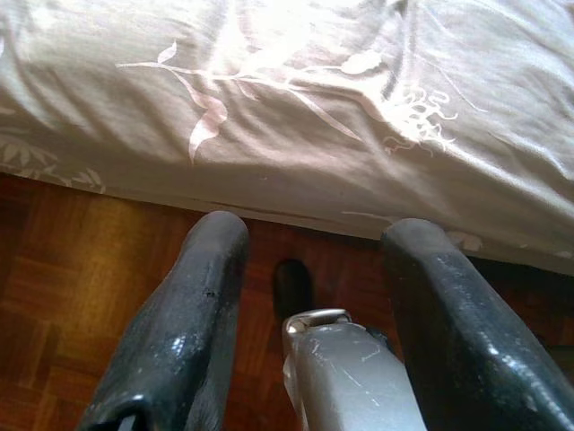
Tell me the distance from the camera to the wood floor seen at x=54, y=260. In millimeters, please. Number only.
713
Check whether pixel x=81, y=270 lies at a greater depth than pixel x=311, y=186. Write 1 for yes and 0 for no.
1
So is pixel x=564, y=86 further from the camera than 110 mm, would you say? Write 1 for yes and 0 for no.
1
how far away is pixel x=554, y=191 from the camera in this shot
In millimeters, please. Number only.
272
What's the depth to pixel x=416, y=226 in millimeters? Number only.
92
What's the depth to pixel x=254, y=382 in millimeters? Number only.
697
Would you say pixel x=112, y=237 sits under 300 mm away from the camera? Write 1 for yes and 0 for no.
0
